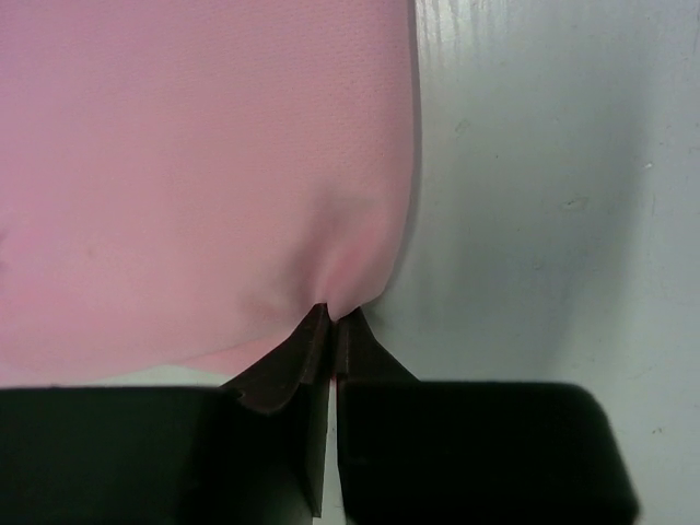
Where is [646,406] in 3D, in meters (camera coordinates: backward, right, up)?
(-0.135, 0.095, -0.045)

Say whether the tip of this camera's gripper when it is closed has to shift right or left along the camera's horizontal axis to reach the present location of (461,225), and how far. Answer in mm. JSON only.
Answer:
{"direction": "right", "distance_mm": 39}

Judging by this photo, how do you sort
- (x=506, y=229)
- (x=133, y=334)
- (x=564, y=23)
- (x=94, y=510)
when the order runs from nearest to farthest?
(x=94, y=510) → (x=564, y=23) → (x=506, y=229) → (x=133, y=334)

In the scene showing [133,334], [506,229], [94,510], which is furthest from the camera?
[133,334]

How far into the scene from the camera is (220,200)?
0.137 metres

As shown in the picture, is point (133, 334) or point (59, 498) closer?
point (59, 498)

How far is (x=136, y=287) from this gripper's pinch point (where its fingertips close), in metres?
0.076

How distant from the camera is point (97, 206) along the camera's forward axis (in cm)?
14.9

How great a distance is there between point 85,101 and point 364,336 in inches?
4.60

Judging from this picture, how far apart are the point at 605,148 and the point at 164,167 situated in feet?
0.427

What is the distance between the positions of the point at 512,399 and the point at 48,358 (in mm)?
215

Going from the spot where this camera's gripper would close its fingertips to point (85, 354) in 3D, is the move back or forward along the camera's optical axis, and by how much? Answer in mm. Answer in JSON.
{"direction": "forward", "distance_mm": 31}

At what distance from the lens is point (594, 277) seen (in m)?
0.124

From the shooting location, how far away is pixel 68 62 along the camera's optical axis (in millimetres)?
132

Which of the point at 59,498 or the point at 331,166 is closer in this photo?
the point at 59,498

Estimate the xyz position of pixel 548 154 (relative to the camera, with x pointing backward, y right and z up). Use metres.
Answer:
(-0.114, 0.053, 0.030)

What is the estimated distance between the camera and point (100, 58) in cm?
12.9

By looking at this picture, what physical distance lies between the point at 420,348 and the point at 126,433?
0.123m

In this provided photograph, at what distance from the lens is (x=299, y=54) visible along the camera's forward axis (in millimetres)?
115

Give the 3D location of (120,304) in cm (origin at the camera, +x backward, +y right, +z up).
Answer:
(-16.4, -9.0, -1.5)

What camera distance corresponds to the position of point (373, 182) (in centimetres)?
12.4

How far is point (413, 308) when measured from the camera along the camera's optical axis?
141 millimetres

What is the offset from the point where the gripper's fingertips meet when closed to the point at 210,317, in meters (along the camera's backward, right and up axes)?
(-0.006, -0.046, -0.002)

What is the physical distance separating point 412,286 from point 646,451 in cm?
9.8

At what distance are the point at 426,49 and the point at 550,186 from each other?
0.050 meters

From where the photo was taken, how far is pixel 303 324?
0.121 metres

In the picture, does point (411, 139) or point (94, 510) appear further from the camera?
point (411, 139)
